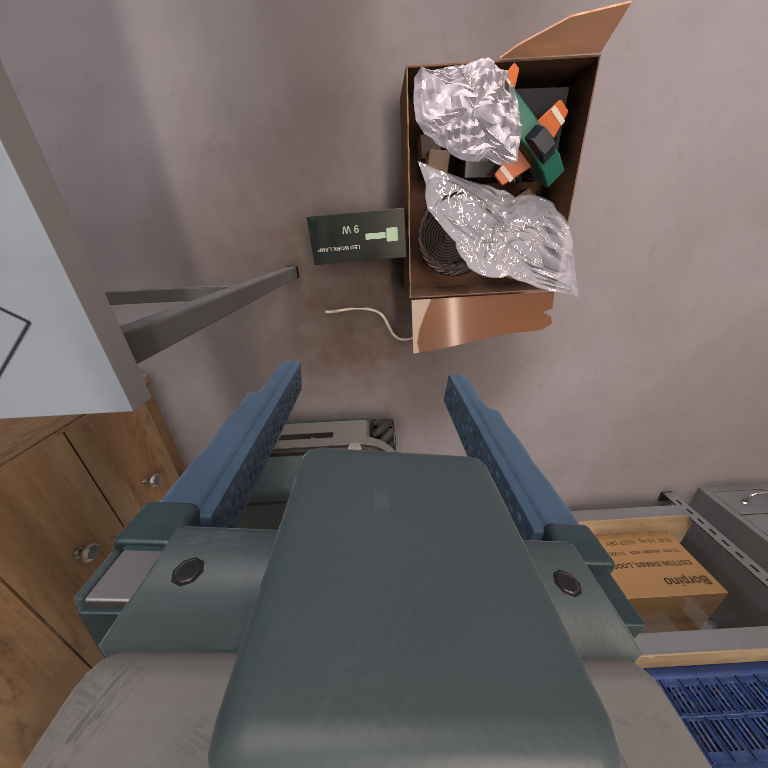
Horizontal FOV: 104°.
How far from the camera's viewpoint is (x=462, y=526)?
0.038 meters

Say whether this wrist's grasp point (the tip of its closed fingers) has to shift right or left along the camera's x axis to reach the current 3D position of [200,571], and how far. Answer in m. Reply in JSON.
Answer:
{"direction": "left", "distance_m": 0.026}

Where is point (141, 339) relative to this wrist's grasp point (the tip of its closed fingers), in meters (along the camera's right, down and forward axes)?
(-0.184, -0.034, 0.065)

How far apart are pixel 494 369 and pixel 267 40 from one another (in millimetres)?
835

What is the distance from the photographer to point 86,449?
61.8 cm

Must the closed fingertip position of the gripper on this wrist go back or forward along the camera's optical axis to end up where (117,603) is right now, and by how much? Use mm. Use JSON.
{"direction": "back", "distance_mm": 115}

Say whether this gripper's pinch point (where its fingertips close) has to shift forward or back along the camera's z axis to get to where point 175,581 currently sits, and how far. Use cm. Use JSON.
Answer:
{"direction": "back", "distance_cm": 12.0}

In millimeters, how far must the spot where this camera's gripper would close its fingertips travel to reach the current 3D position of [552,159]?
588

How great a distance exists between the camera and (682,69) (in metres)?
0.573

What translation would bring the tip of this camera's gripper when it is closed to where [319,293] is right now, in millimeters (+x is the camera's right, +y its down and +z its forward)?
(-154, -222, 569)

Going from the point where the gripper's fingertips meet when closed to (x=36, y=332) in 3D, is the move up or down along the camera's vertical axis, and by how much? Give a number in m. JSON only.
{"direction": "up", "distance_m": 0.027}

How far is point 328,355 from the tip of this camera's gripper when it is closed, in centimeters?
66.2

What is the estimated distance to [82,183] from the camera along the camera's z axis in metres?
0.626

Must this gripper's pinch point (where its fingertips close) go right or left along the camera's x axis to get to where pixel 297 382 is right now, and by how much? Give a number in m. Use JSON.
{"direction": "left", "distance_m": 0.039}

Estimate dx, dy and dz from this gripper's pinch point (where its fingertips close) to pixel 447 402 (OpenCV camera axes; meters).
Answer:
(0.040, 0.011, -0.004)

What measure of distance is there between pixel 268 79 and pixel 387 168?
0.263 m

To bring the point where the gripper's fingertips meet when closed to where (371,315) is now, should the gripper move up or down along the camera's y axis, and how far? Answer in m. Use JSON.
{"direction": "up", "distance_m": 0.174}

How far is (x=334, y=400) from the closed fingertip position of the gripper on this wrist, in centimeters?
71.9

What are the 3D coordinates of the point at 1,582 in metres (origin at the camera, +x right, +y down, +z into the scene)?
(-0.604, 0.313, 0.473)

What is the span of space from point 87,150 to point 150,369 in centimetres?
48.1
